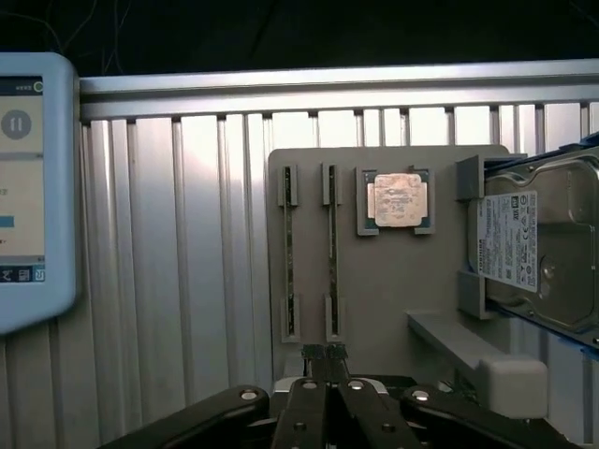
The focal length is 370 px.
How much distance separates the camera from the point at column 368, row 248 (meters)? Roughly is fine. 0.31 m
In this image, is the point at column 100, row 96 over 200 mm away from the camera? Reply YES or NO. YES
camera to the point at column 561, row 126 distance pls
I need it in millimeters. 321 mm
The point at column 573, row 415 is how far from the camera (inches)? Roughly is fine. 13 in
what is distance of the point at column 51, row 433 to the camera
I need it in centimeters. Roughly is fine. 33 cm
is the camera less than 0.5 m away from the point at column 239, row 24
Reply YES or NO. NO
